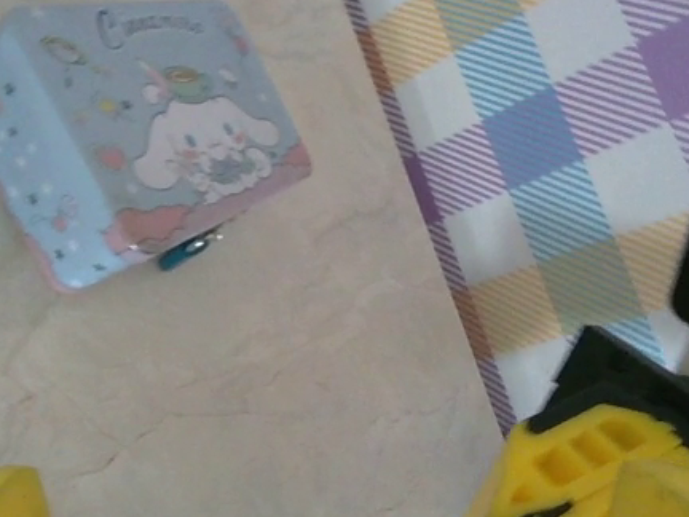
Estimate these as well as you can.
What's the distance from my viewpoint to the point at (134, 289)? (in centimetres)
Close to 37.0 cm.

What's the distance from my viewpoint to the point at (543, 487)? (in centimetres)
Close to 14.8 cm.

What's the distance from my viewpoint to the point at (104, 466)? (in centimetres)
Close to 31.9 cm.

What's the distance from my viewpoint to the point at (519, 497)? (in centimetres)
Close to 14.5 cm.

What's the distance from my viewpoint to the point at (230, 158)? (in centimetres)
Close to 36.0 cm.

